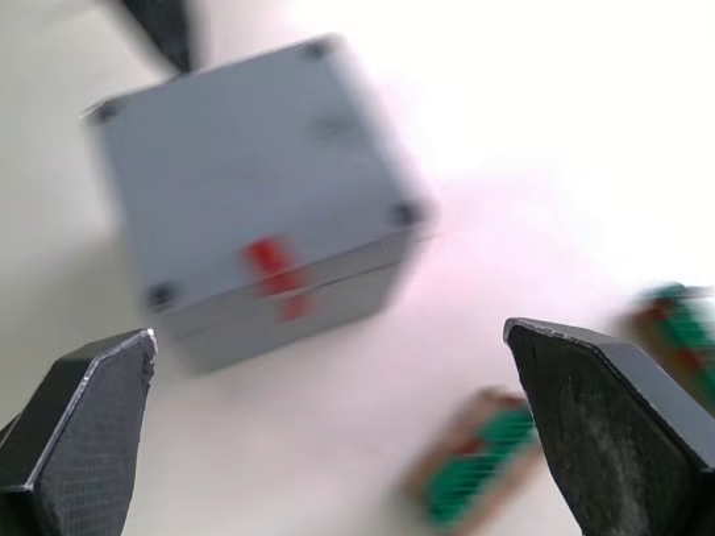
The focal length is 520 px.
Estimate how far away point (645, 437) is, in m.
0.064
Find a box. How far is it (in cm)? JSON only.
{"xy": [273, 220], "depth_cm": 12.6}
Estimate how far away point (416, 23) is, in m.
0.229
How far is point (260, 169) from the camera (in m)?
0.133
